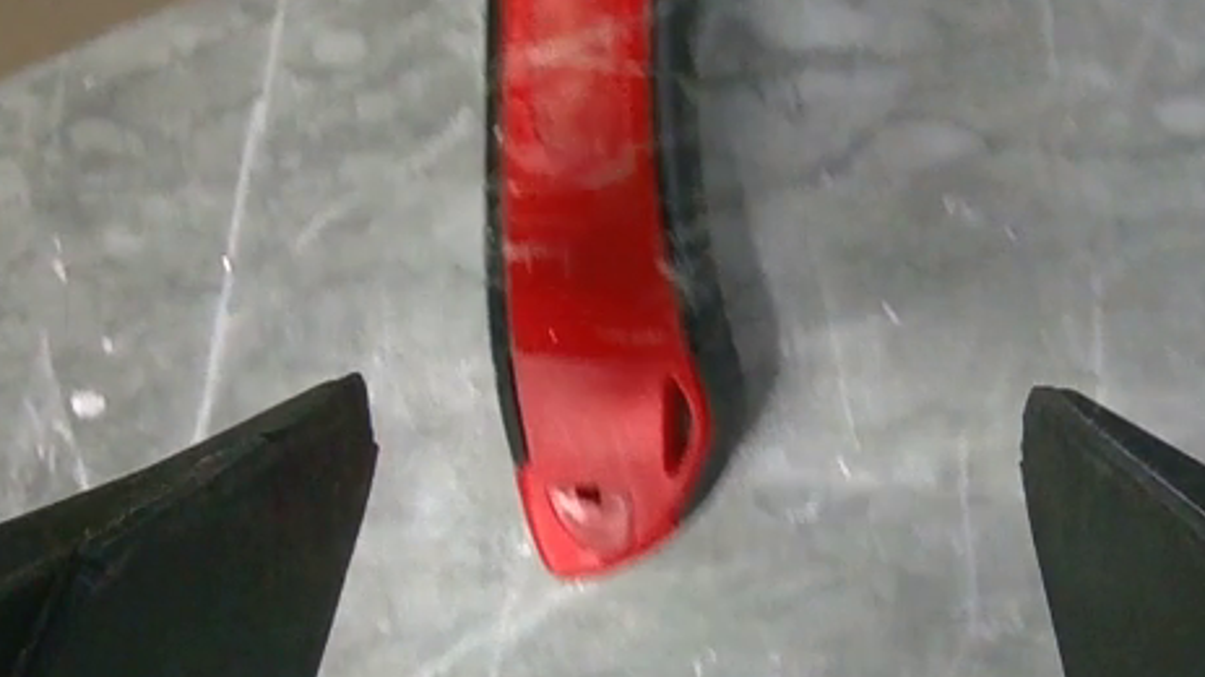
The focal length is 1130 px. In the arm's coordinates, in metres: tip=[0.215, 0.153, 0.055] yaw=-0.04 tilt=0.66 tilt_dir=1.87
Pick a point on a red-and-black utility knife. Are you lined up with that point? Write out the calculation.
Red-and-black utility knife: pixel (610, 326)
Going straight down, the gripper lands at: (777, 310)
Gap right in the image ≈ -0.021 m
Gap up in the image ≈ 0.002 m
Image right, in the arm's axes = (cos(yaw), sin(yaw)) = (cos(-0.04), sin(-0.04)) = (0.999, -0.040)
Image up, in the arm's axes = (-sin(yaw), cos(yaw)) = (0.040, 0.999)
Move = gap right * image right + gap up * image up = -0.021 * (0.999, -0.040) + 0.002 * (0.040, 0.999) = (-0.021, 0.003) m
New position = tip + move = (0.215, 0.153) + (-0.021, 0.003) = (0.194, 0.156) m
Distance to move = sqrt((-0.021)^2 + 0.003^2) = 0.021 m
Lined up (within 0.02 m)? 0.021 >= 0.02, so no
